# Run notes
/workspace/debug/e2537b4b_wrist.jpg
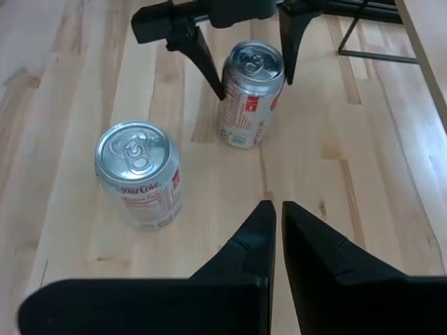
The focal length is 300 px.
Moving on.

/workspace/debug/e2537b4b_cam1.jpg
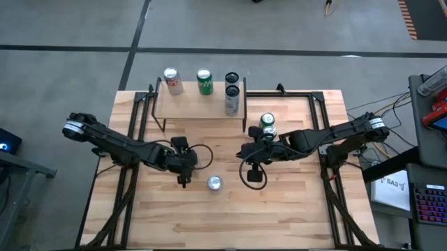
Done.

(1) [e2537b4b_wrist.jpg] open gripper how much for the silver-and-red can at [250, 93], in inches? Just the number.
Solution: 2.1
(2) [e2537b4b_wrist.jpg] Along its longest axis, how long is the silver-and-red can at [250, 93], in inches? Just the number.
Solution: 4.9
